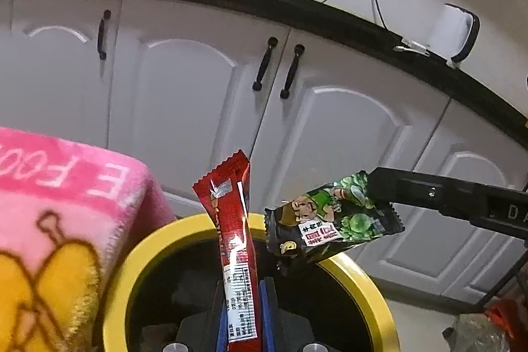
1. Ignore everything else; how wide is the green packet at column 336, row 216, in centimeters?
Around 4.0 centimeters, I'd say.
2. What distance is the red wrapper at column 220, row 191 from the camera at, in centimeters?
13.1 centimeters or so.
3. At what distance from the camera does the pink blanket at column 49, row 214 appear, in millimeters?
Approximately 218 millimeters.
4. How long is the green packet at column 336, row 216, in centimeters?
Roughly 7.2 centimeters at its longest.
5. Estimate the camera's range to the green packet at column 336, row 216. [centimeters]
17.7 centimeters, roughly.
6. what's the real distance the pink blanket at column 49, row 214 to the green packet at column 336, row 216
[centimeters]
The distance is about 21.2 centimeters.
